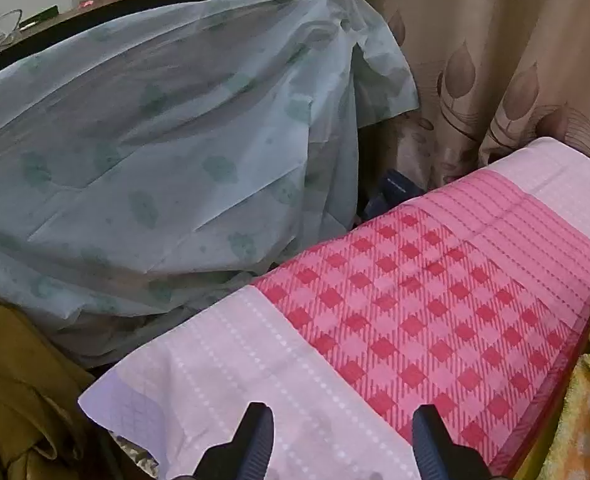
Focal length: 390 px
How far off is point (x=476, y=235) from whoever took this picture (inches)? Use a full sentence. The range from the camera to point (x=476, y=235) is 12.0in.
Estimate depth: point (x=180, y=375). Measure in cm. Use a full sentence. In camera coordinates, point (x=180, y=375) has a depth of 22.2cm.
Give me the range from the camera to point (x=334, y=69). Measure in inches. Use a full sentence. Point (x=334, y=69) has a depth from the camera of 25.4in.
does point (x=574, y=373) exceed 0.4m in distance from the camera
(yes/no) No.
